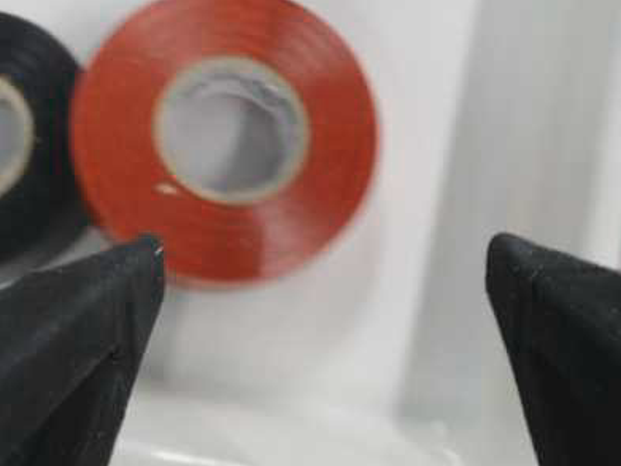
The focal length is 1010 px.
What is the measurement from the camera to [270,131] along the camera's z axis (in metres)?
0.267

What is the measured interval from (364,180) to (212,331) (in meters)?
0.055

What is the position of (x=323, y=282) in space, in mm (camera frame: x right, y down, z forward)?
(3, 13, 259)

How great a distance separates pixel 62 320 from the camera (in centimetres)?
11.7

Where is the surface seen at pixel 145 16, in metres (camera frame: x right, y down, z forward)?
(-0.039, -0.051, 0.237)

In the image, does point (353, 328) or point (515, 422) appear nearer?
point (515, 422)

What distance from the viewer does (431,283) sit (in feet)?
0.848

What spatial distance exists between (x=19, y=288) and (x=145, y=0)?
0.547 feet

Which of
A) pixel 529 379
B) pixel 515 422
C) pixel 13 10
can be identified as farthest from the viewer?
pixel 13 10

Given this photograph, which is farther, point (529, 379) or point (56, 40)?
point (56, 40)

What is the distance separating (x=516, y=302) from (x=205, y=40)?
121mm

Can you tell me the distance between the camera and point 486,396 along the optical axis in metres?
0.249

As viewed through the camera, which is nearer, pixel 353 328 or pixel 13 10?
pixel 353 328

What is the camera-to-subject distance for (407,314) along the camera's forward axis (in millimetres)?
257

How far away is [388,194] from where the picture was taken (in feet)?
0.866

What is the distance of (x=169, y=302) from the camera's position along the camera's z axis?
0.259 meters

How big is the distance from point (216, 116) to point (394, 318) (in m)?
0.071

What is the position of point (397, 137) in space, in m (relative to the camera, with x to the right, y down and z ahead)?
(0.023, -0.025, 0.267)

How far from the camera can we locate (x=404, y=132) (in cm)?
26.8

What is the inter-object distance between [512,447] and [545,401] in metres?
0.088

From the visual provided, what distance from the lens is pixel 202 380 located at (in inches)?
10.03

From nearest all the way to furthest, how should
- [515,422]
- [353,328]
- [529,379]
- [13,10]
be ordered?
[529,379], [515,422], [353,328], [13,10]

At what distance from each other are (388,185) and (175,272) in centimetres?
6.4
